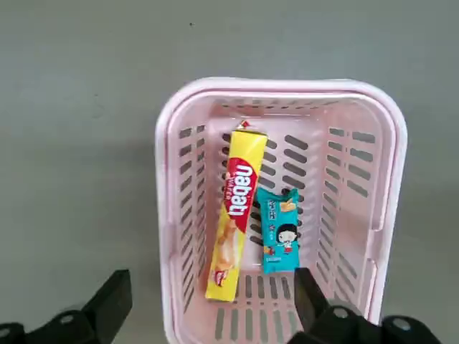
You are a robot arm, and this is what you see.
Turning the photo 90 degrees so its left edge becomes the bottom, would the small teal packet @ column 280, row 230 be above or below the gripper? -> above
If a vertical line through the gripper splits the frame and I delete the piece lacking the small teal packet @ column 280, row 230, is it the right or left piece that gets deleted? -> left
